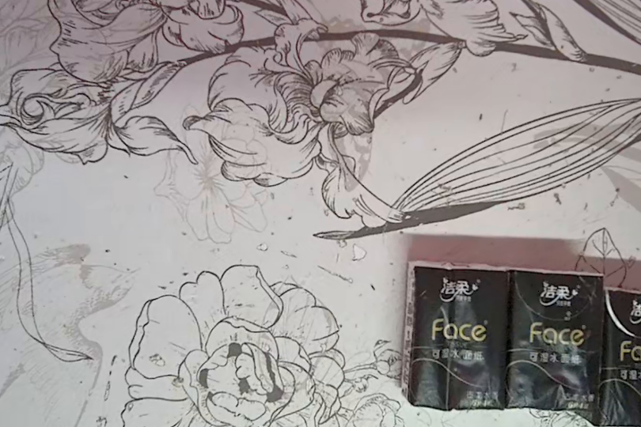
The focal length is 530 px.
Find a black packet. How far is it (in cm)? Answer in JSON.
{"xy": [553, 300], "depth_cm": 25.3}
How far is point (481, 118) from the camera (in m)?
0.273
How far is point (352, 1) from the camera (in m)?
0.266
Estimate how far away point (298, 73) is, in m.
0.262
